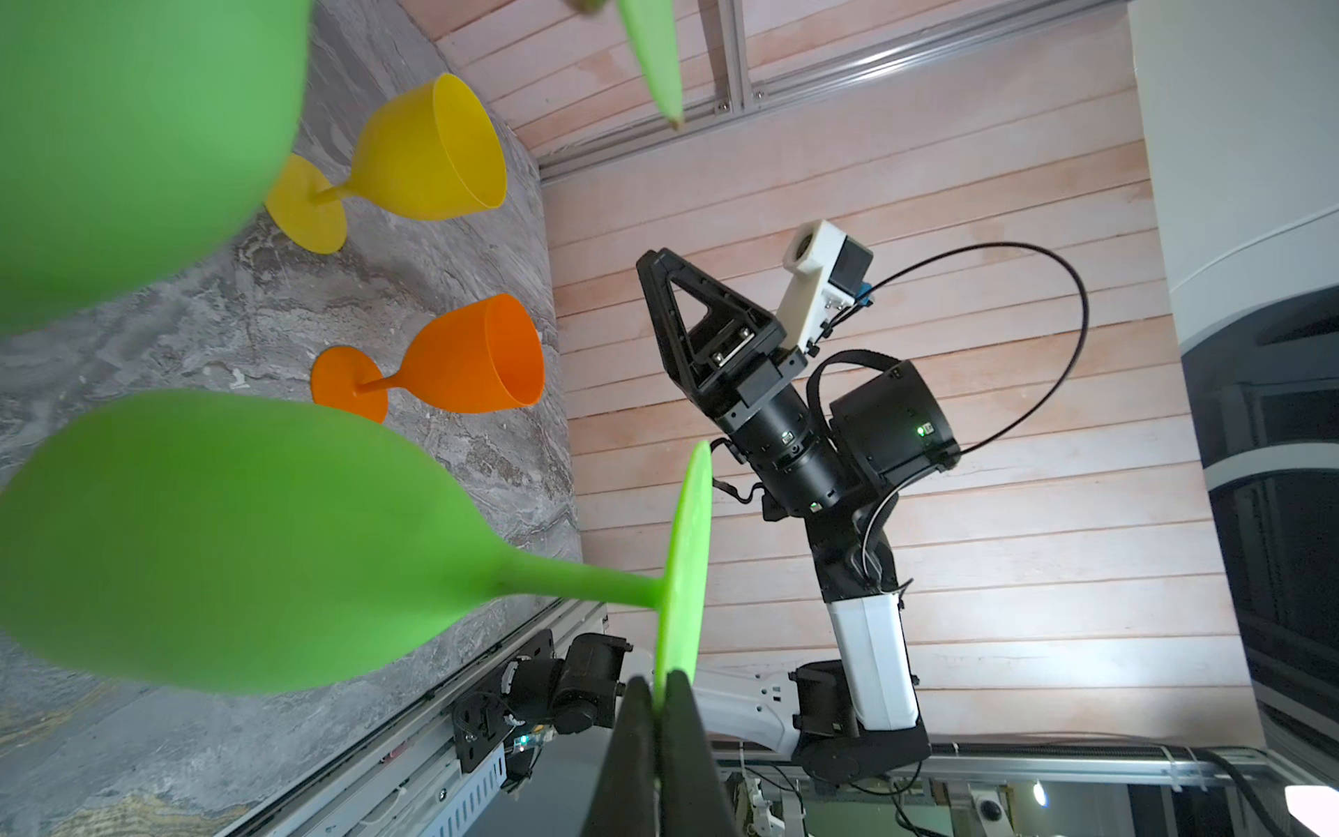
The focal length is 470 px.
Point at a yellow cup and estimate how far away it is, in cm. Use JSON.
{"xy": [429, 164], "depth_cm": 31.9}
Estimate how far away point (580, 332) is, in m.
0.875
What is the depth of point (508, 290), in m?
0.682
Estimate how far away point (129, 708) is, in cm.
24.9
